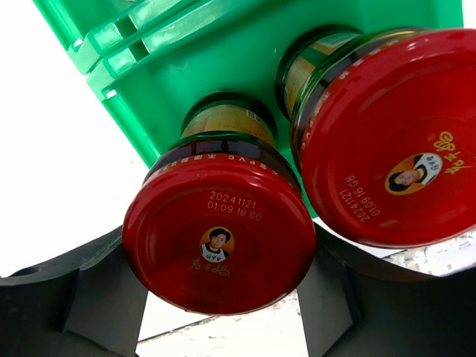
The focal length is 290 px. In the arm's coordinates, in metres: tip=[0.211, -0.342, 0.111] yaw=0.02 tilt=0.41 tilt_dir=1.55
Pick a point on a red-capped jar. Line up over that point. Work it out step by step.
Red-capped jar: at (218, 230)
Going straight down, the gripper lands at: (224, 216)
Offset right in the picture: about -0.001 m
Offset up in the picture: about 0.026 m (measured parallel to the ground, though from here the point appears below the landing spot)
Picture right, in the arm's axes = (cos(yaw), sin(yaw)) = (cos(0.02), sin(0.02)) = (1.000, 0.020)
Picture up, in the arm's axes = (-sin(yaw), cos(yaw)) = (-0.020, 1.000)
Move = offset right * picture right + offset up * picture up = -0.001 * (1.000, 0.020) + 0.026 * (-0.020, 1.000) = (-0.002, 0.026) m
New position = tip + move = (0.211, -0.342) + (-0.002, 0.026) = (0.209, -0.316) m
Length of the move = sqrt((-0.002)^2 + 0.026^2) = 0.026 m
Lined up before moving (within 0.02 m)? 0.026 >= 0.02, so no
